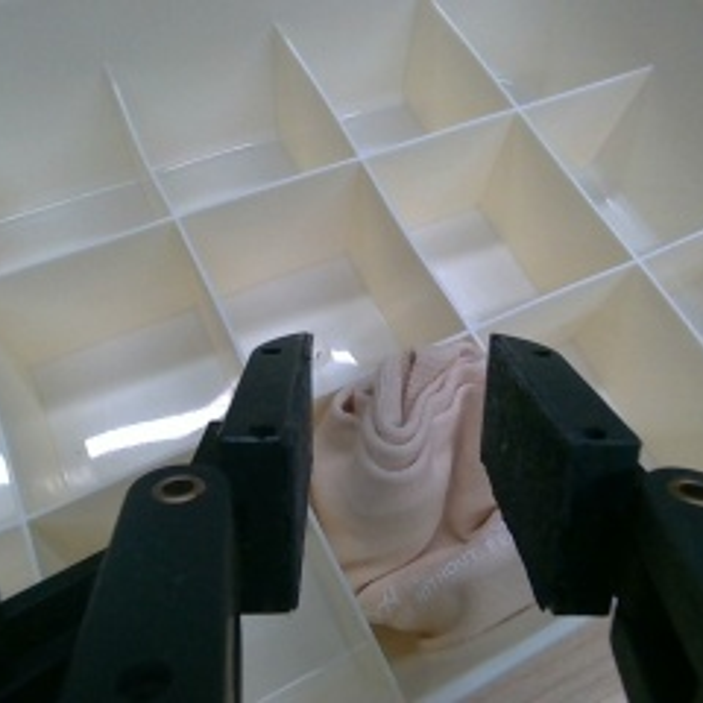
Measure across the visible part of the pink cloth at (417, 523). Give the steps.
Real size ~ 6.8 cm
Opposite edges: (385, 357), (440, 642)
Apparent size = sqrt((440 - 385)**2 + (642 - 357)**2) = 290 px
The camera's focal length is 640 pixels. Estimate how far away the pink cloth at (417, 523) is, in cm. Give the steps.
Distance from the camera = focal length * real size / apparent size = 640 * 6.8 / 290 = 15.0 cm
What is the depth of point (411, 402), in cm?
14.9
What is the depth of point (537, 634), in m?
0.108
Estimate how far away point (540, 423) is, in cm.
8.1
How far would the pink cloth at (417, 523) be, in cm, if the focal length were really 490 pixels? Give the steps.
Distance from the camera = focal length * real size / apparent size = 490 * 6.8 / 290 = 11.5 cm
